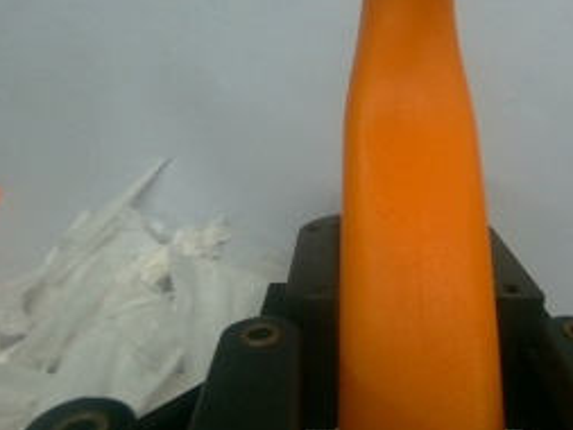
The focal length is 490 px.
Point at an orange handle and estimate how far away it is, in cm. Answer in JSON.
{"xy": [420, 383], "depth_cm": 6.8}
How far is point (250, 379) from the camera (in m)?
0.063
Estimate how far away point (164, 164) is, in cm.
19.2
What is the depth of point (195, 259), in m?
0.135
